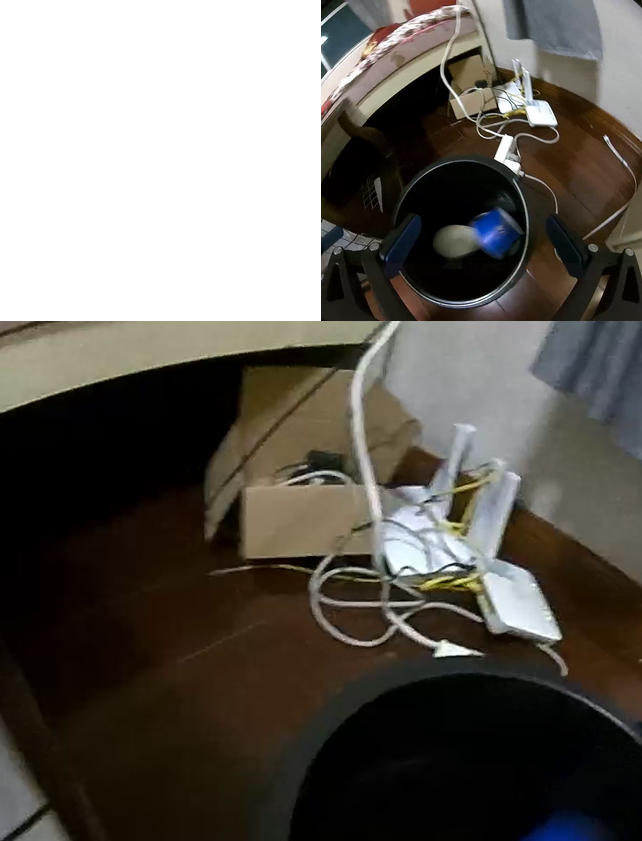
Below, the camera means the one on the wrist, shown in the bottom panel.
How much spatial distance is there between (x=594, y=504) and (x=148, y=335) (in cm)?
66.2

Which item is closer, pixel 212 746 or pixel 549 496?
pixel 212 746

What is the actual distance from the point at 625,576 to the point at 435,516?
1.021ft

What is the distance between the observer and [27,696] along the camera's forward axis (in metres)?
0.438

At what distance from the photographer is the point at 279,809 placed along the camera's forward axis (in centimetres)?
21.5

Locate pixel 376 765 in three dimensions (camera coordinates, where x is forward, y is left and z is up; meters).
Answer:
(0.310, -0.033, -0.112)

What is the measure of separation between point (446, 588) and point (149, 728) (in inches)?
16.77

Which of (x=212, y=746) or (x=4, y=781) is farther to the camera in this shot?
(x=212, y=746)

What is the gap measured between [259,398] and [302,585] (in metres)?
0.359

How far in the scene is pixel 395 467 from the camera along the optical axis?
73.7cm

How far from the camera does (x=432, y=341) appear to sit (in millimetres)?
857

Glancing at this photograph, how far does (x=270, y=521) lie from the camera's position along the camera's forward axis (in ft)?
2.342

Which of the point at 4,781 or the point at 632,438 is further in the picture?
the point at 632,438

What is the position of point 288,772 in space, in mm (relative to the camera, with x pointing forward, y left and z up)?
(230, 16, -85)

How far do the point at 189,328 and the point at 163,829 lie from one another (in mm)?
609

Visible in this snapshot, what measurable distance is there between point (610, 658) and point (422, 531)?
0.333 m

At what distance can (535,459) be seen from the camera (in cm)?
78.5

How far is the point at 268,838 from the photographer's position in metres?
0.203

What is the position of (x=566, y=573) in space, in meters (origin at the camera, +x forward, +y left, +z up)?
(0.772, -0.375, 0.025)

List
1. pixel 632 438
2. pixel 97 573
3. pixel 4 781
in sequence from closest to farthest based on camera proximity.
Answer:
1. pixel 4 781
2. pixel 632 438
3. pixel 97 573

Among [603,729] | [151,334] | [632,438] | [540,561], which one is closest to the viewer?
[603,729]

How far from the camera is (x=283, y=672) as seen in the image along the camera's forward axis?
23.57 inches

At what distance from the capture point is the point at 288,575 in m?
0.742
